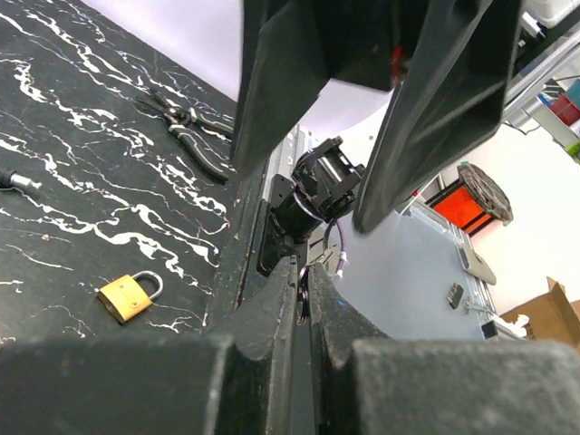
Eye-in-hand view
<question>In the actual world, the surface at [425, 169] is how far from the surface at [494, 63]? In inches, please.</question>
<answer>1.8 inches.</answer>
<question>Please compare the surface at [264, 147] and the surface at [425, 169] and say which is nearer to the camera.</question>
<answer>The surface at [425, 169].</answer>
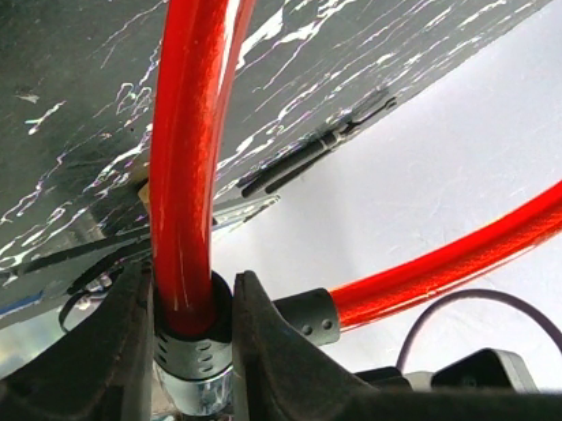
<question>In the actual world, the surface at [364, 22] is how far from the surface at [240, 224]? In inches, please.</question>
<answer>22.6 inches.</answer>
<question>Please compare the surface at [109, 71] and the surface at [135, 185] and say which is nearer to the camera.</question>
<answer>The surface at [109, 71].</answer>
